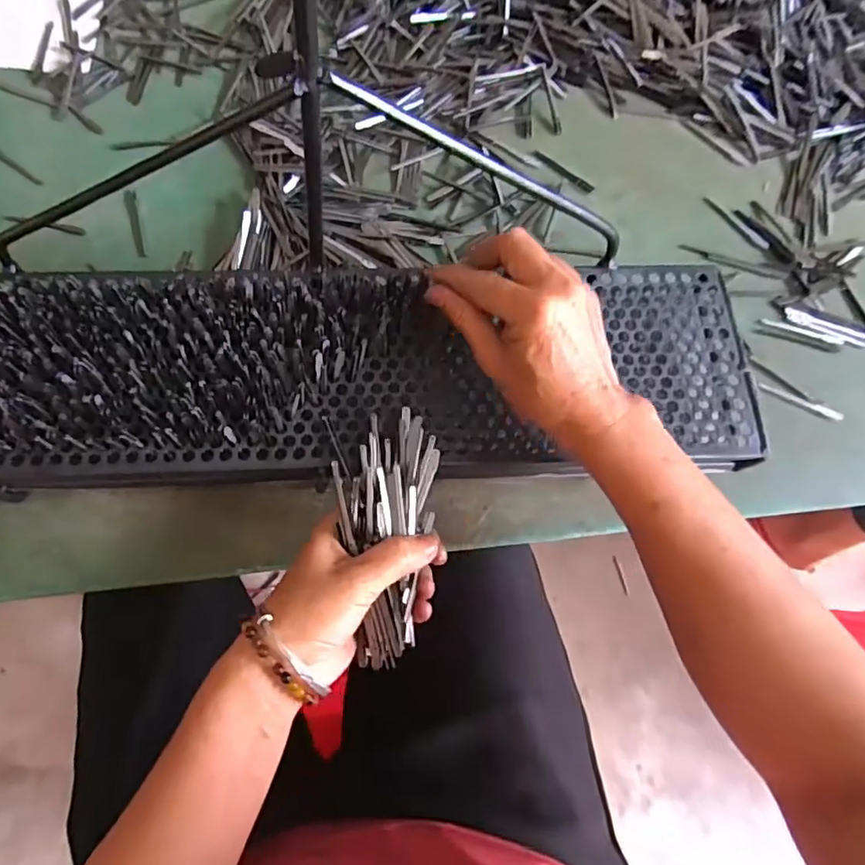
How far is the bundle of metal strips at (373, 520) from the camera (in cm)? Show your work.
Endpoints: (371, 415), (402, 655)
Real size ≈ 14.5 cm
Size in the image = √((402 − 371)² + (655 − 415)²) = 242 px
Focal length ≈ 570 px
Depth = focal length × real size / size in the image = 570 × 14.5 / 242 = 34.2 cm
